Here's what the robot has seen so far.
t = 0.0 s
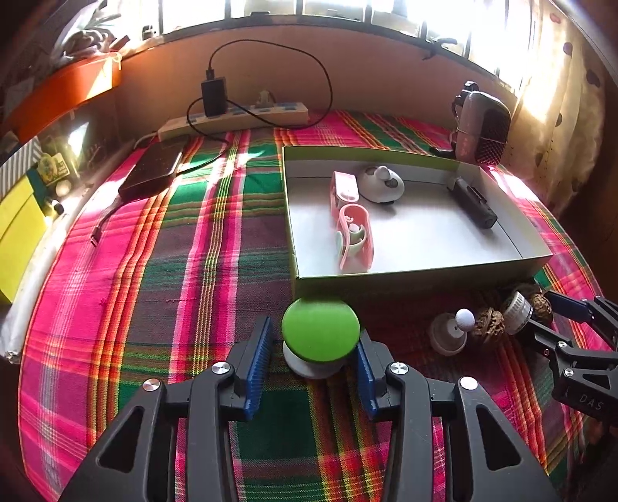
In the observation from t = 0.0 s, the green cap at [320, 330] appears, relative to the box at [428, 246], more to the left.
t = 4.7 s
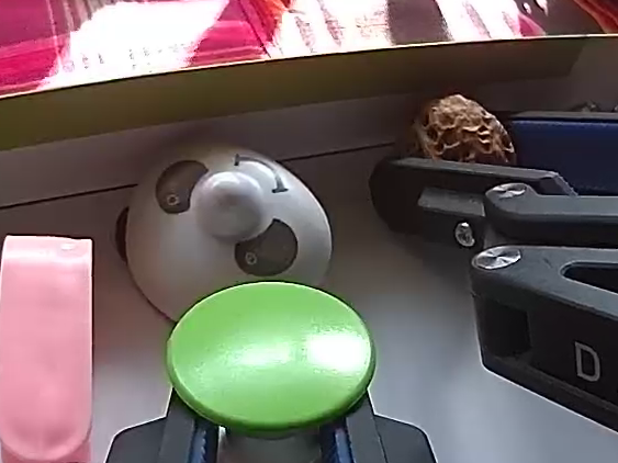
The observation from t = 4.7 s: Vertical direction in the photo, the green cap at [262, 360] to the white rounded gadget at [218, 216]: up.
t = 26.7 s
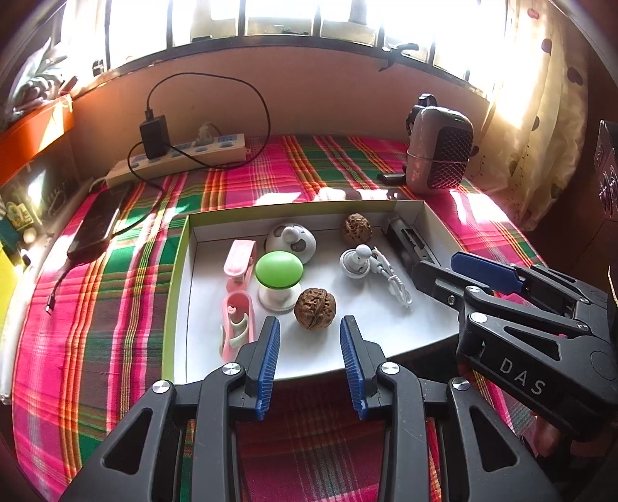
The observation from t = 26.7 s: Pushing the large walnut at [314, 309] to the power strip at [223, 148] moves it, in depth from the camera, farther
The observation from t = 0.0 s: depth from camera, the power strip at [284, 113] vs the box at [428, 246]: farther
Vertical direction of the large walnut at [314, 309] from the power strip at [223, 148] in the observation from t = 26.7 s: down
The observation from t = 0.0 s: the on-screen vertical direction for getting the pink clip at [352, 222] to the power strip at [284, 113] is up
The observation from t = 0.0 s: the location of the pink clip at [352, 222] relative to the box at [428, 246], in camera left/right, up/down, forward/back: 6.4 cm left, 1.5 cm up and 1.0 cm back
